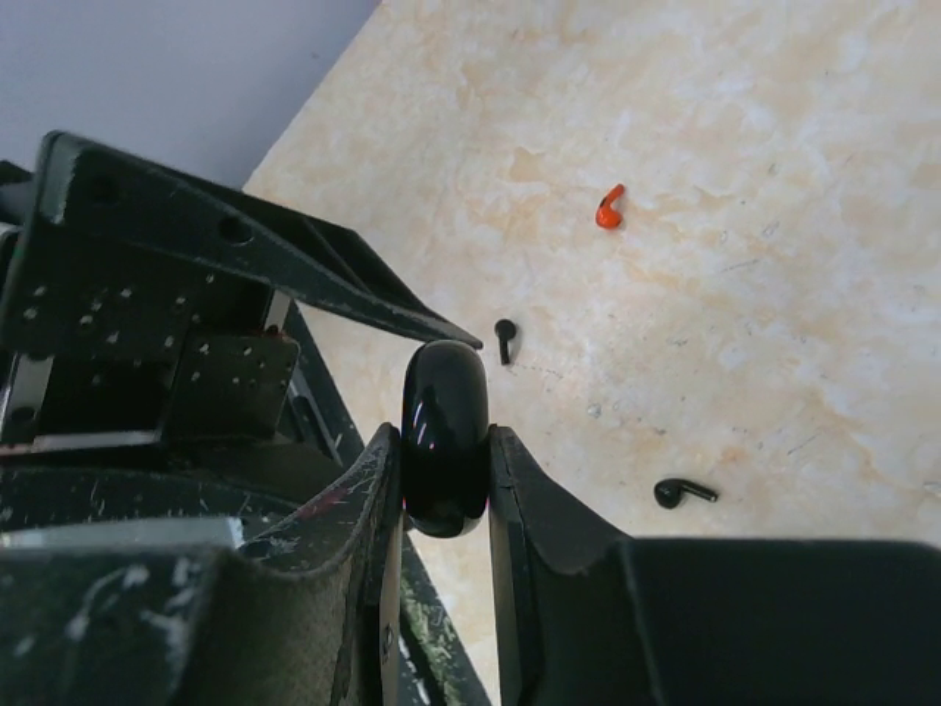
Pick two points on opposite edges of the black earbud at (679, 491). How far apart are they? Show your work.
Real size ≈ 2.7 cm
Opposite edges: (655, 495), (706, 488)
Apparent size = √((706 - 655)² + (495 - 488)²) = 51 px
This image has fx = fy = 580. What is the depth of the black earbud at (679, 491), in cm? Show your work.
Distance from the camera = focal length · real size / apparent size = 580 · 2.7 / 51 = 30.7 cm
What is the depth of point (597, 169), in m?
0.404
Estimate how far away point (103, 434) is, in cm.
18.7
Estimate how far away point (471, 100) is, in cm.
49.7
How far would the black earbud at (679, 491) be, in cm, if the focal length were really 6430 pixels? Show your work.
Distance from the camera = focal length · real size / apparent size = 6430 · 2.7 / 51 = 340.4 cm
